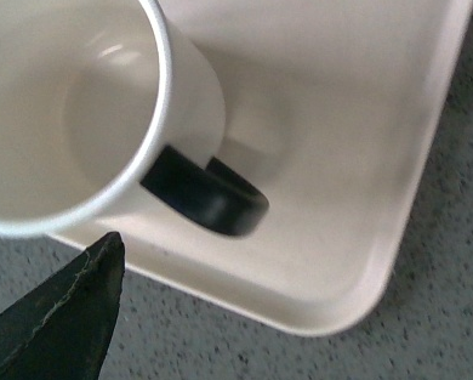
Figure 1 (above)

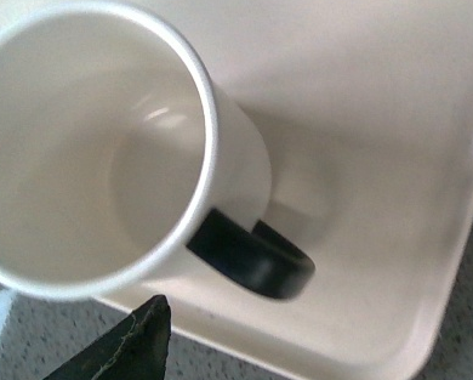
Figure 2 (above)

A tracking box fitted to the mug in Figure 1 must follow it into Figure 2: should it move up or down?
Down.
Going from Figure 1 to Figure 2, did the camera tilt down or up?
Up.
